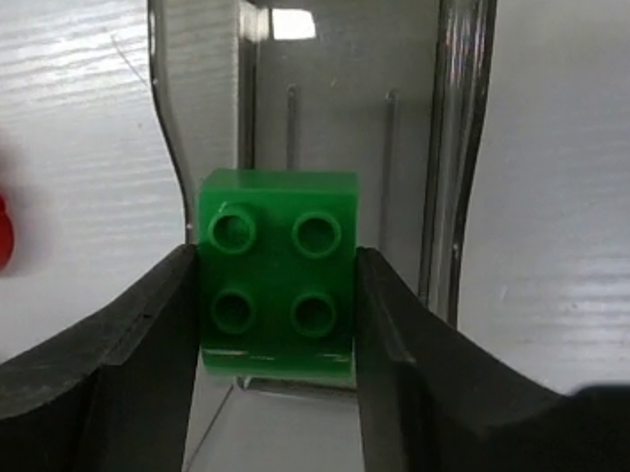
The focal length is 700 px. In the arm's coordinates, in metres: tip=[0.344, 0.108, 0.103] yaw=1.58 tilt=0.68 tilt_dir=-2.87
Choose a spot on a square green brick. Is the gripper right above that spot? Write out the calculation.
Square green brick: at (274, 228)
Going straight down, the gripper lands at: (276, 264)
Offset right in the picture ≈ 0.003 m
Offset up in the picture ≈ 0.011 m
Picture right, in the arm's axes = (cos(yaw), sin(yaw)) = (cos(1.58), sin(1.58)) = (-0.009, 1.000)
Picture up, in the arm's axes = (-sin(yaw), cos(yaw)) = (-1.000, -0.009)
Move = offset right · picture right + offset up · picture up = 0.003 · (-0.009, 1.000) + 0.011 · (-1.000, -0.009) = (-0.011, 0.003) m
New position = tip + move = (0.344, 0.108) + (-0.011, 0.003) = (0.333, 0.111) m
Length of the move = √((-0.011)² + 0.003²) = 0.011 m
Lined up (within 0.02 m)? 0.011 < 0.02, so yes
